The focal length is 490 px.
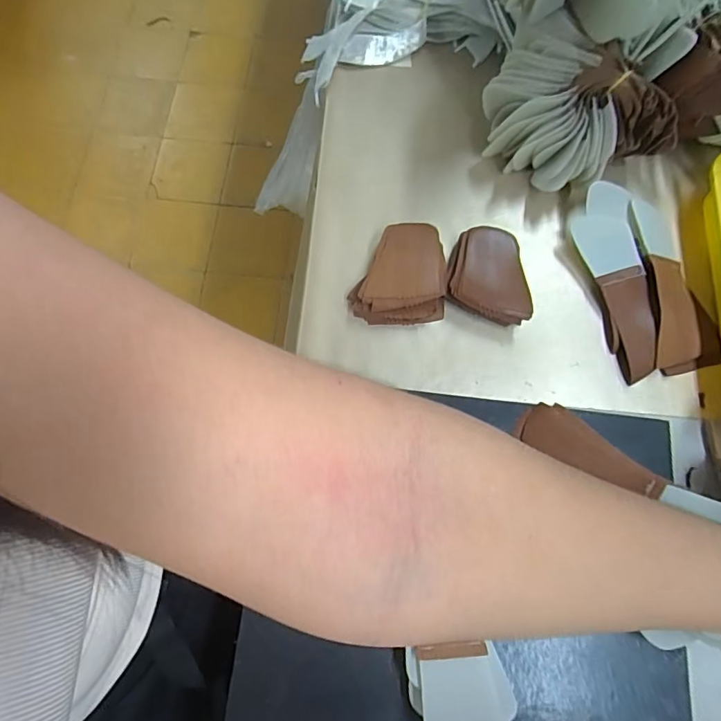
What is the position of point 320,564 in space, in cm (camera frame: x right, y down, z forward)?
(-1.1, 5.8, 13.9)

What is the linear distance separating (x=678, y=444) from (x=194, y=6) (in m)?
1.743

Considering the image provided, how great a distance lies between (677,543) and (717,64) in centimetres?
40.3

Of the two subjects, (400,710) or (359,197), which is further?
(359,197)

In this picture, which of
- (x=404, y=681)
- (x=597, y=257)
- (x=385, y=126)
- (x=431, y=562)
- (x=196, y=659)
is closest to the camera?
(x=431, y=562)

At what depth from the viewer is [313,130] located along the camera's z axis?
0.668m

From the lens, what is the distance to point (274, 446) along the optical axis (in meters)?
0.133

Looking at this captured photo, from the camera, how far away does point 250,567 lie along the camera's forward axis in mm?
138

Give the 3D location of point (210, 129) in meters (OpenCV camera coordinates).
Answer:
(-0.419, -0.645, 1.367)

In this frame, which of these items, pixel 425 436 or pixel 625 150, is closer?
pixel 425 436

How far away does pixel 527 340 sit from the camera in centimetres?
42.5

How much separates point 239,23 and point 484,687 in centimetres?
172.9

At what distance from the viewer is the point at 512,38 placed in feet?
1.469

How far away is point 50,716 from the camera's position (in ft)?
0.720

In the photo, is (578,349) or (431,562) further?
(578,349)

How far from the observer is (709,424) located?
15.67 inches

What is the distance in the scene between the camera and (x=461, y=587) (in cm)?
15.5

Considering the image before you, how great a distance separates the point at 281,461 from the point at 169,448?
0.029 meters

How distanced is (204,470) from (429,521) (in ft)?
0.230

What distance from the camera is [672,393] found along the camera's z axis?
414mm

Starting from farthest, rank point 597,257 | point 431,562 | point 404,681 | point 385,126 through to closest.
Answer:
point 385,126, point 597,257, point 404,681, point 431,562

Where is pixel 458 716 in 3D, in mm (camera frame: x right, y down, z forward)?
(61, 222, 306)

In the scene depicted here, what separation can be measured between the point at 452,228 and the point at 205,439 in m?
0.377
